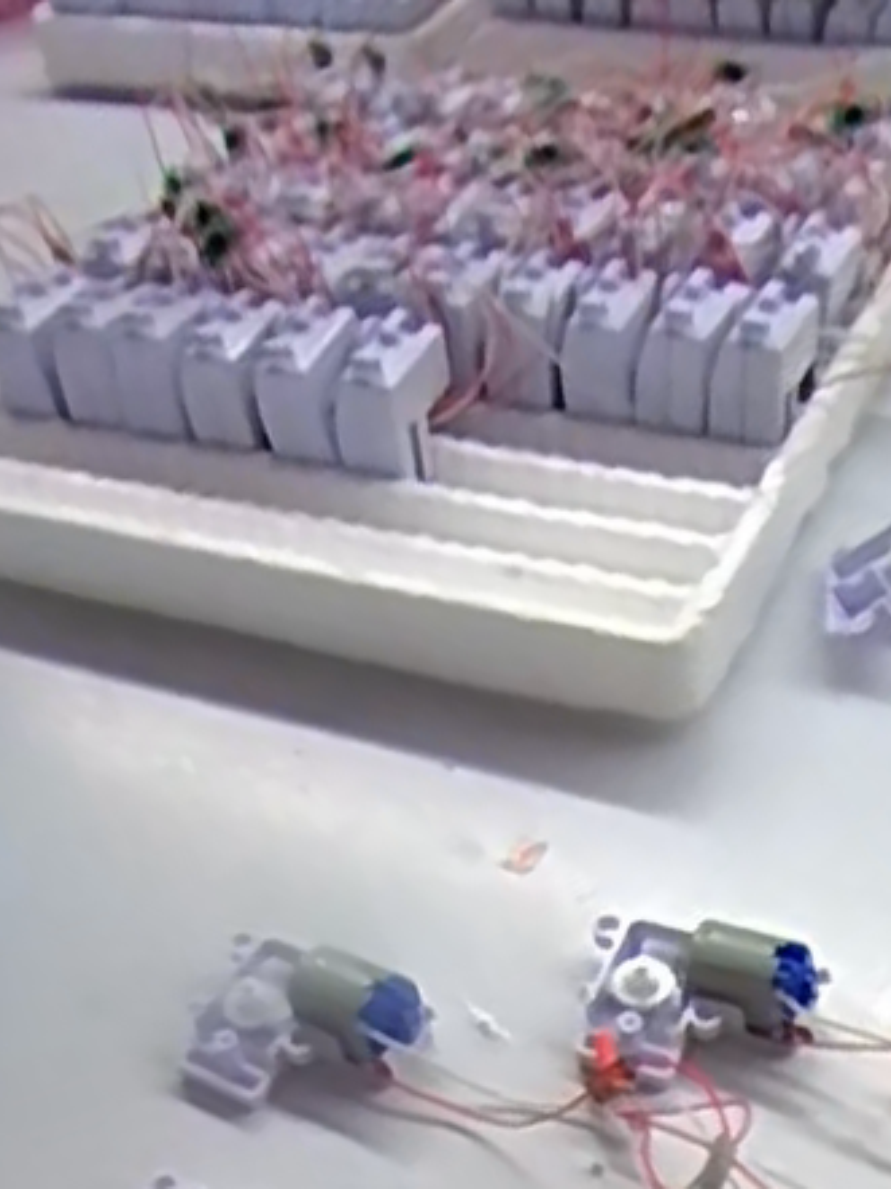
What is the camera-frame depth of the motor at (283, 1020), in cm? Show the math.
Opposite edges: (194, 1022), (431, 1022)
Real size across the line of sight ≈ 5.2 cm
Size in the image = 431 − 194 = 237 px
Focal length ≈ 1600 px
Distance = focal length × real size / size in the image = 1600 × 5.2 / 237 = 35.1 cm
